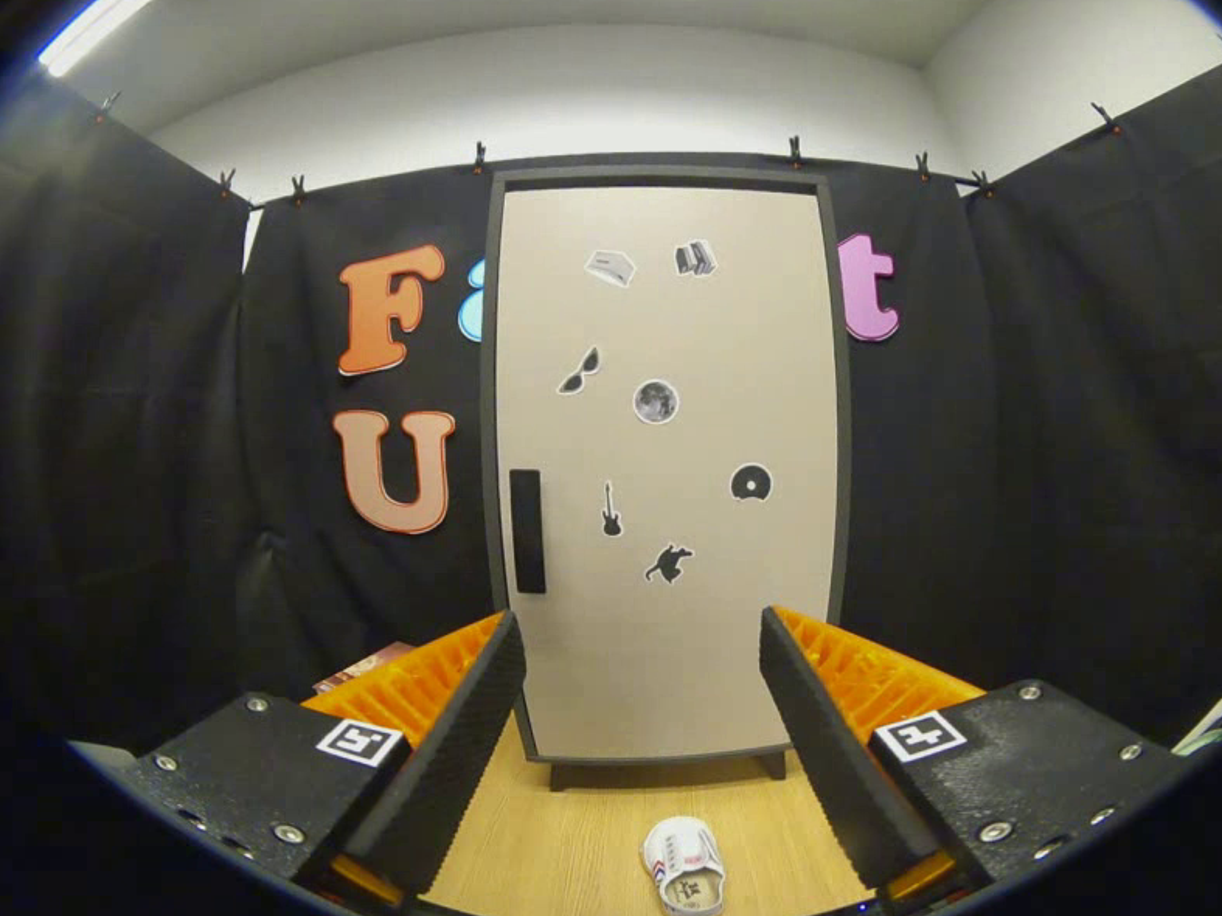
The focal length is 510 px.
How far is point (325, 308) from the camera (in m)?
1.009
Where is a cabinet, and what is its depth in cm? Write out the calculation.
Pixel: (665, 480)
Opposite edges: (489, 463), (846, 456)
Size in the image = sqrt((846 - 489)^2 + (463 - 456)^2) = 357 px
Real size: about 36.7 cm
Depth = focal length * real size / size in the image = 510 * 36.7 / 357 = 52.4 cm
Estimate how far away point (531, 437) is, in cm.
49.5
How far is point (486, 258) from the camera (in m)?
0.500
